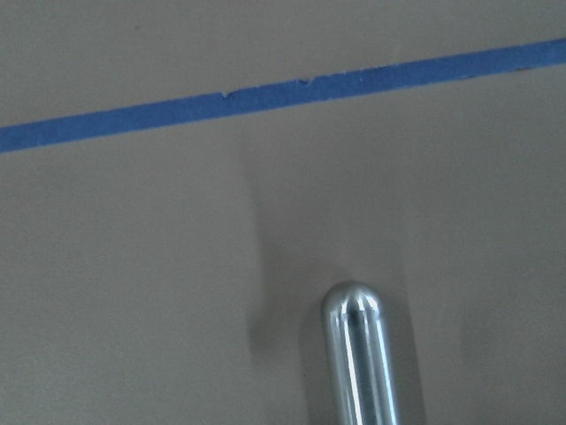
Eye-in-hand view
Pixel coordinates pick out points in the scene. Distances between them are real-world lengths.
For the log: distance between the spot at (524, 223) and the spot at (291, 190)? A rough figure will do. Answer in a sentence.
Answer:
The estimated distance from the spot at (291, 190) to the spot at (524, 223) is 10 cm.
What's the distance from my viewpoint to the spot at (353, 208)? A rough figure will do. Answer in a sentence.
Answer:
The spot at (353, 208) has a depth from the camera of 16 cm.
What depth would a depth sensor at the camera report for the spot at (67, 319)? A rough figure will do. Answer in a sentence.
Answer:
From where the picture was taken, the spot at (67, 319) is about 17 cm away.
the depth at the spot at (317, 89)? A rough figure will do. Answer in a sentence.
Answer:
The z-distance from the camera to the spot at (317, 89) is 16 cm.
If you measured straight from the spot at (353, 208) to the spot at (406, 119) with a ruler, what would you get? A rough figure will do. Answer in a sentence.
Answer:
Measured point to point, the spot at (353, 208) and the spot at (406, 119) are 4 cm apart.
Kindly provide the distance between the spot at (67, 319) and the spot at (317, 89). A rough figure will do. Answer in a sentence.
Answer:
The segment joining the spot at (67, 319) and the spot at (317, 89) has a length of 13 cm.
